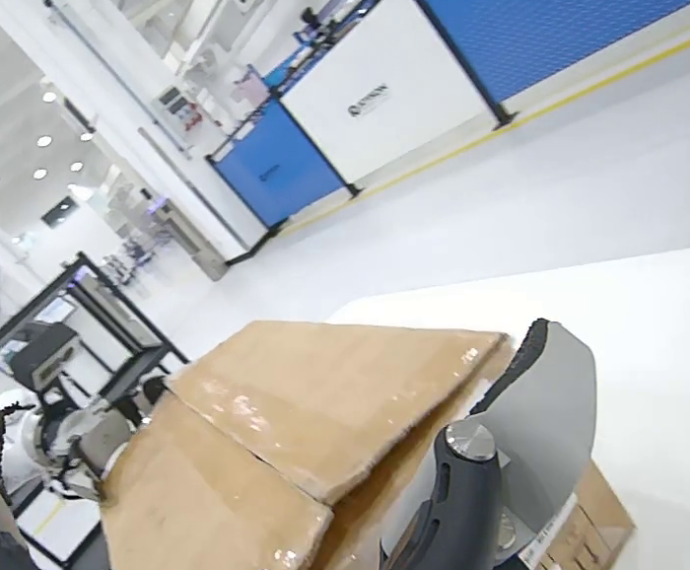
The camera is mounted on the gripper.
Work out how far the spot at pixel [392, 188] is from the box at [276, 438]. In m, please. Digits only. 3.44
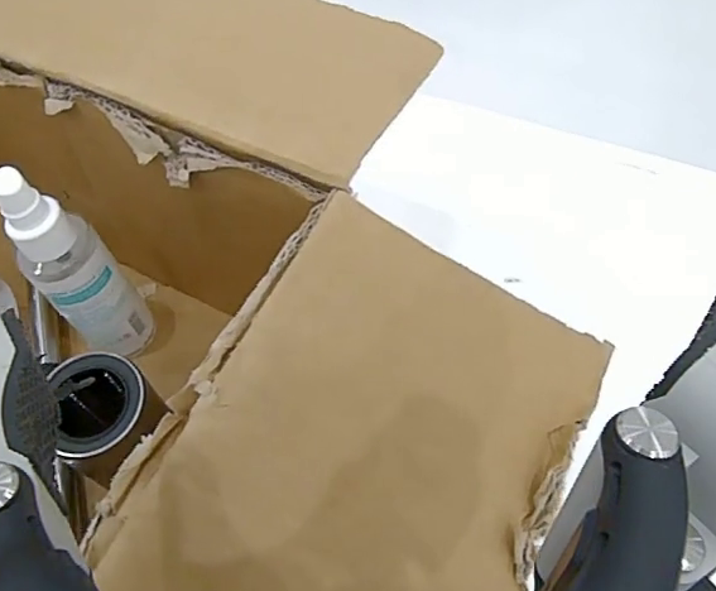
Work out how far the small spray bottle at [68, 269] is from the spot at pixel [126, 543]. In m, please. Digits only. 0.17
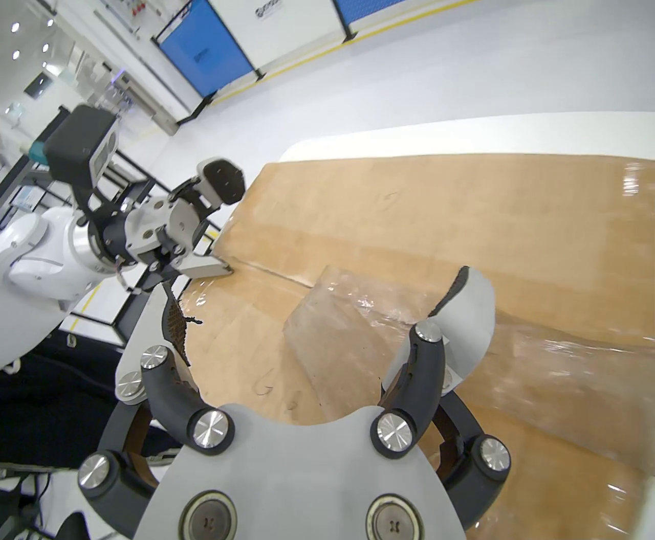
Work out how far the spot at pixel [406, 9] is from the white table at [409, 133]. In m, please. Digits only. 2.76
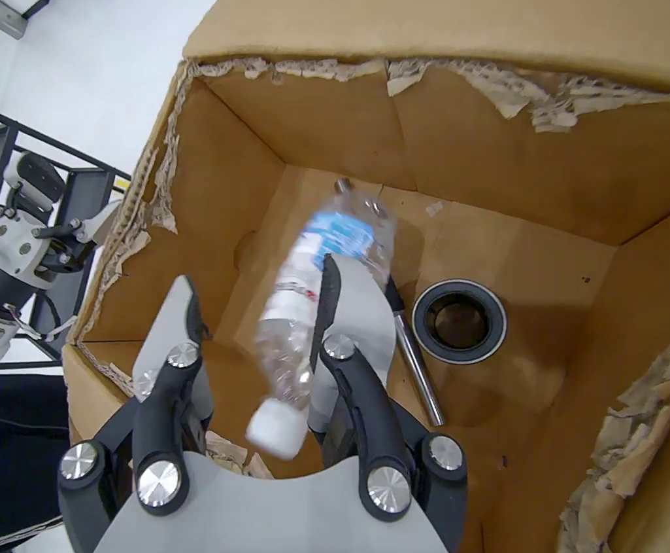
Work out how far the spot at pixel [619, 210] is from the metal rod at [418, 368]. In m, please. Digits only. 0.17
